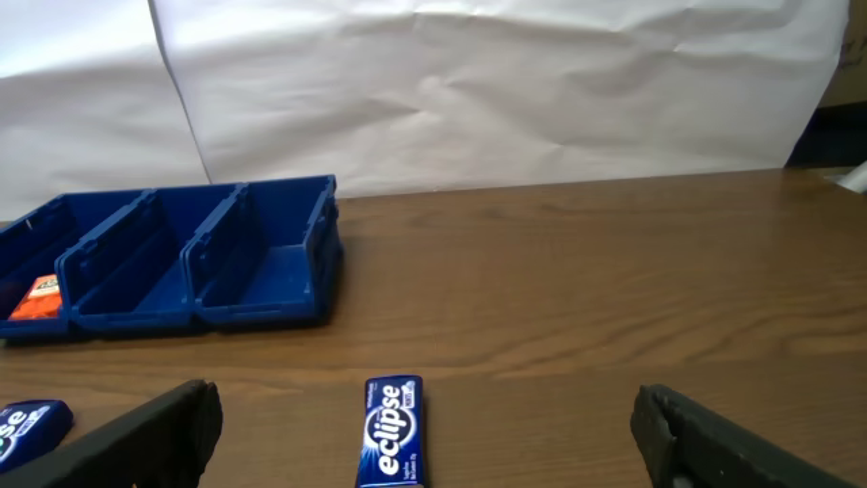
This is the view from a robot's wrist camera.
Operator: how far ahead along the gripper direction is the blue pack at (393, 460)
Robot: roughly 8.7 cm
Operator: lateral/vertical alignment correction for the blue pack at (393, 460)
Robot: left: 2.3 cm, down: 14.7 cm
Operator: does the tool need to go right to center on the blue plastic three-compartment tray at (130, 235)
Robot: no
Operator: How far sideways must you move the gripper to be aligned with the orange box at (41, 304)?
Robot: left: 34.8 cm
Operator: How far in the gripper's pointing direction does the blue plastic three-compartment tray at (130, 235) lie beyond the fingertips?
Robot: roughly 29.8 cm
Operator: Tell me how much farther the gripper must advance to line up with the orange box at (41, 304).
Robot: roughly 23.8 cm
